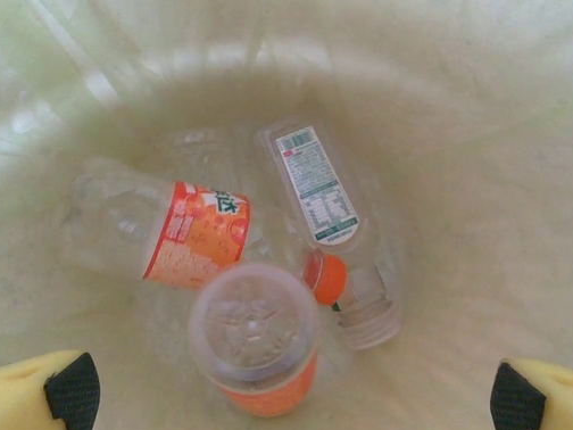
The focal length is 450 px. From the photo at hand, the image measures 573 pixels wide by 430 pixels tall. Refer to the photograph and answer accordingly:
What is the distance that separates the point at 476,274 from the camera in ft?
0.729

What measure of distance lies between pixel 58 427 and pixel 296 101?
0.240 m

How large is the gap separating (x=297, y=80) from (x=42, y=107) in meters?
0.136

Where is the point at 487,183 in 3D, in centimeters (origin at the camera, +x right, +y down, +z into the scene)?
(9.4, -1.5, 20.7)

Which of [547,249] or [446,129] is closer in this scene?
[547,249]

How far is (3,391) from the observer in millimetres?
72

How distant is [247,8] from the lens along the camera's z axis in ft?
0.685

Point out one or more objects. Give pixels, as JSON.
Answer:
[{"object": "end-on bottle", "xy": [254, 335]}, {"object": "clear white-label bottle", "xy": [323, 187]}, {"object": "orange-label bottle", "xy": [192, 234]}]

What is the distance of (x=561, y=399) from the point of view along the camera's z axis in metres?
0.072

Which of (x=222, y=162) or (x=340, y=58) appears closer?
(x=340, y=58)

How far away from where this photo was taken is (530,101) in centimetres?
16.5

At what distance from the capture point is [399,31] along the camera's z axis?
0.186 m

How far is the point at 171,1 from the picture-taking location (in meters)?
0.197

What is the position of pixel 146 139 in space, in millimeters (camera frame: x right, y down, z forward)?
(-85, -46, 272)

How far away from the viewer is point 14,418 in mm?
68

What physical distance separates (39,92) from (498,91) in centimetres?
18.9

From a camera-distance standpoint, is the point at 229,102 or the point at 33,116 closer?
the point at 33,116
